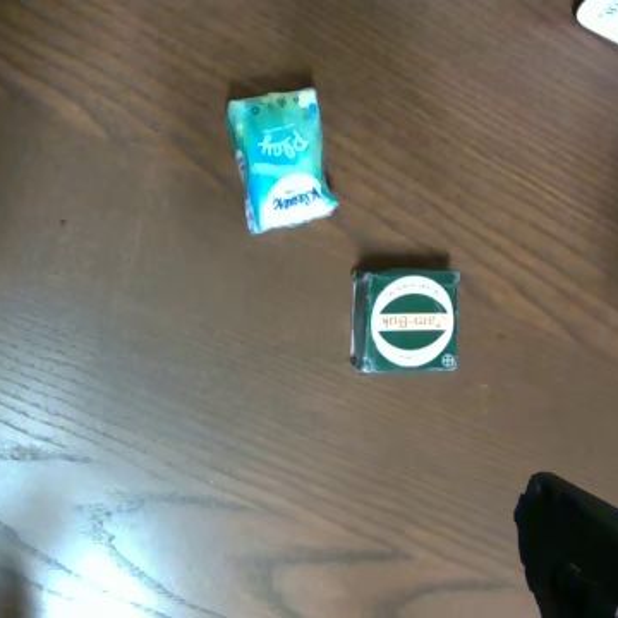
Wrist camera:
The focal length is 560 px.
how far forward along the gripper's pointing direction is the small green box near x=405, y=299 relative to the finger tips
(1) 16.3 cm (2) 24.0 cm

(2)

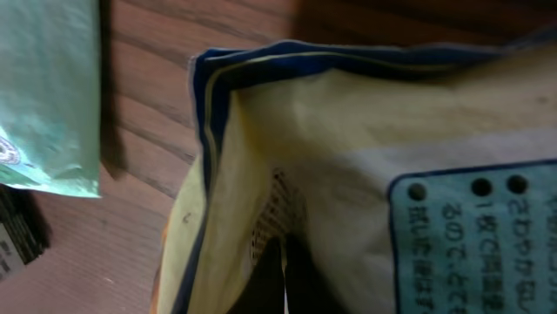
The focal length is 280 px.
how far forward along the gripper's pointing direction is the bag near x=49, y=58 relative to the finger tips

0.8 cm

